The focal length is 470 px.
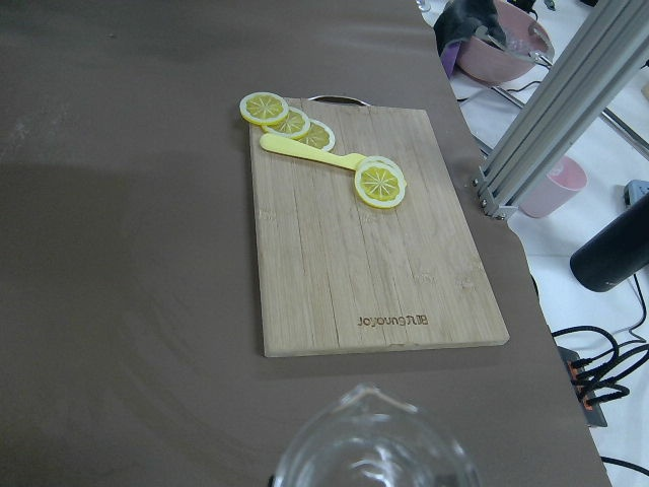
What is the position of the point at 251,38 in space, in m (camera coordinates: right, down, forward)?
(-0.105, -0.290, 0.668)

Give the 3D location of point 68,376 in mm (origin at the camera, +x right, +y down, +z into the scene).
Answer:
(-200, 105, 365)

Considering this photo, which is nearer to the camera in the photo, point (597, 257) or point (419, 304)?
point (419, 304)

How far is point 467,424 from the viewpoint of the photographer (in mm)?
417

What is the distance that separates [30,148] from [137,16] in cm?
26.9

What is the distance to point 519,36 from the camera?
921mm

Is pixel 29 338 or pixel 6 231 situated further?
pixel 6 231

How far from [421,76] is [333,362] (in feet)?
1.573

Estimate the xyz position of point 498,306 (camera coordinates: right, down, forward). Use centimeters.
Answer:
(18.1, 6.8, 49.2)

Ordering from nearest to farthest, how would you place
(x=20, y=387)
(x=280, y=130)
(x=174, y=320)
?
(x=20, y=387) < (x=174, y=320) < (x=280, y=130)

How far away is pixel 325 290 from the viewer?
1.450ft

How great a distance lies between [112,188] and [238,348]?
0.212 meters

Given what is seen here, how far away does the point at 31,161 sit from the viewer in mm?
468

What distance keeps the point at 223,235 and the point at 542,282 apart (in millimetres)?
457

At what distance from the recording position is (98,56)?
0.576 m

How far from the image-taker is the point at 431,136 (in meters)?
0.606

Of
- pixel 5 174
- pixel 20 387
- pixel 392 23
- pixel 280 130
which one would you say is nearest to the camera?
pixel 20 387

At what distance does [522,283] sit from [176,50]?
1.702ft

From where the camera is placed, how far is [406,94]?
675 mm

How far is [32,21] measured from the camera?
1.919 ft

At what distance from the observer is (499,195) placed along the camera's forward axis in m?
0.542

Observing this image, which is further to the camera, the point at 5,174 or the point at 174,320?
the point at 5,174

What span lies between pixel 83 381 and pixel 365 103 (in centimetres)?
46.2
